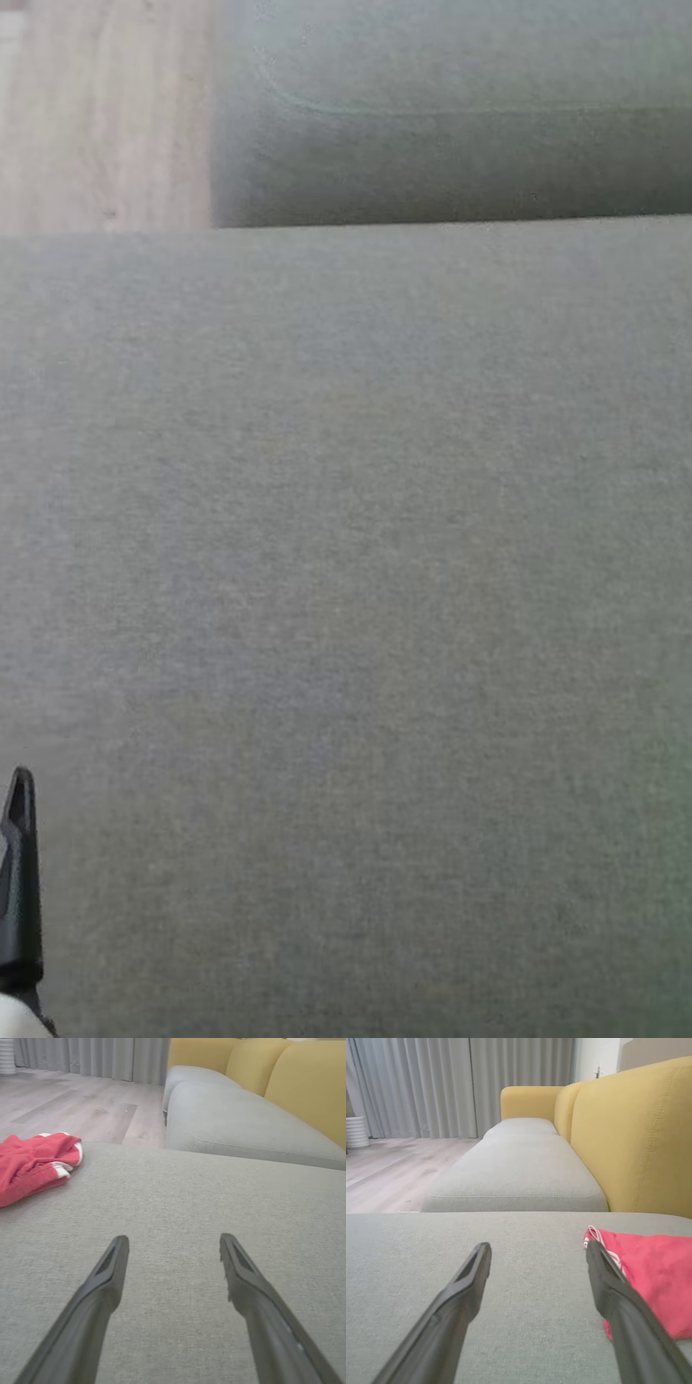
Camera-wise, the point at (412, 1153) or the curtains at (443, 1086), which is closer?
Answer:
Closer: the point at (412, 1153)
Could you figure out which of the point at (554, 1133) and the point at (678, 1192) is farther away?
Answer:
It's the point at (554, 1133).
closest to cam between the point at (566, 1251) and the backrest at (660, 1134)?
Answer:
The point at (566, 1251), it seems.
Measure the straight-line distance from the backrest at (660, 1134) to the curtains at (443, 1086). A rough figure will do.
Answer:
373 centimetres or so.
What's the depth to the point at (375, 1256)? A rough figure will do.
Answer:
It's 34 centimetres away.
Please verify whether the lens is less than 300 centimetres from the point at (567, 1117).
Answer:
yes
